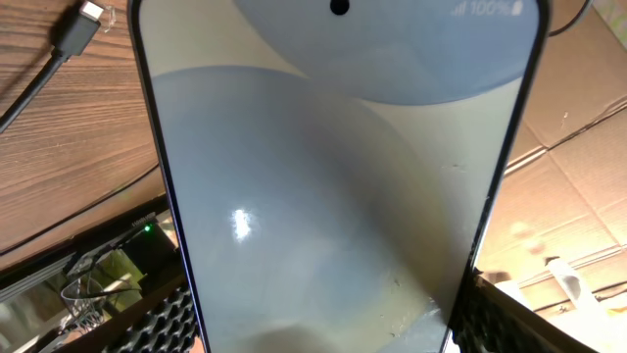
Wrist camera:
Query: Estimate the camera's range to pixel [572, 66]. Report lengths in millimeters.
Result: ~697 millimeters
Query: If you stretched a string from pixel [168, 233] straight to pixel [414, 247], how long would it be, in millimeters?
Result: ~496 millimeters
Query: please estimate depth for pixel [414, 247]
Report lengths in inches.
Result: ~3.1 inches
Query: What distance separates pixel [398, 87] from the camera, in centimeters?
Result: ~6.2 centimeters
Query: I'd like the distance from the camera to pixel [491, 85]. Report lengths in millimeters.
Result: ~60 millimeters
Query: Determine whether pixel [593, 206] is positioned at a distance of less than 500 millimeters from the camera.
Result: No
